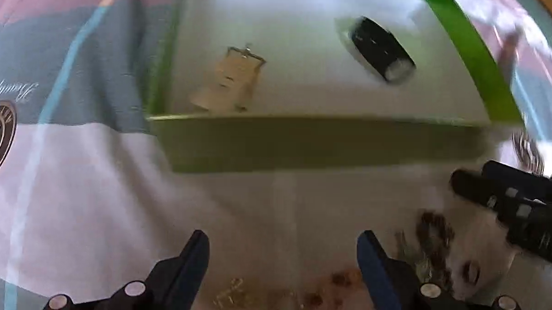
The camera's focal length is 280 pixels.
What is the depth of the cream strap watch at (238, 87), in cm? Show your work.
Actual span ≈ 2.6 cm
Edge pixels: (213, 72), (252, 96)
Span in pixels = √((252 − 213)² + (96 − 72)²) = 46 px
Depth = focal length × actual span ÷ span in pixels = 280 × 2.6 ÷ 46 = 15.8 cm
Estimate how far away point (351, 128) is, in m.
0.147
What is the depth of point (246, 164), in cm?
17.8
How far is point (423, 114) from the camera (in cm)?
24.2
